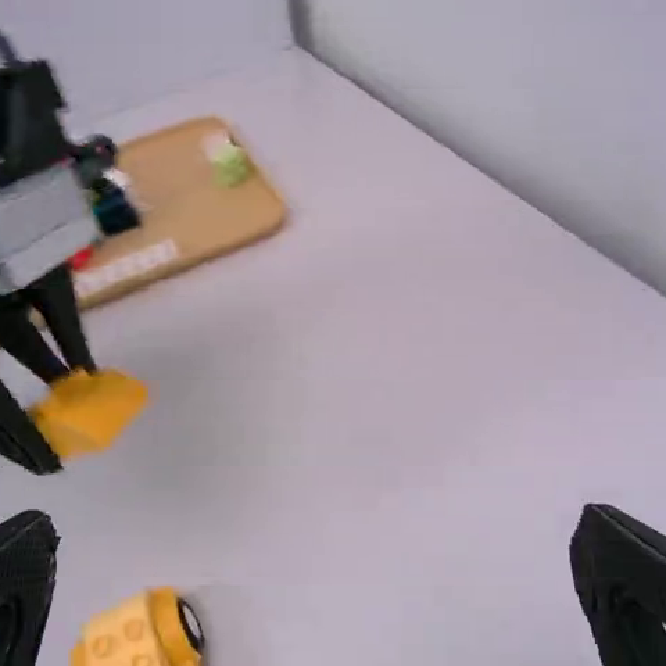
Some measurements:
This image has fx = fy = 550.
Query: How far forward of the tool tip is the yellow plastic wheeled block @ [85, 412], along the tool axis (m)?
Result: Something like 0.107m.
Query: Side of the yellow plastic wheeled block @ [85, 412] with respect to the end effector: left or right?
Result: The answer is left.
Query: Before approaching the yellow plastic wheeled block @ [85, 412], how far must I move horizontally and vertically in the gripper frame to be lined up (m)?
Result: Move 0.090m to the left and 0.045m down.
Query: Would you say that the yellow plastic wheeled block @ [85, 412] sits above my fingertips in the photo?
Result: Yes.
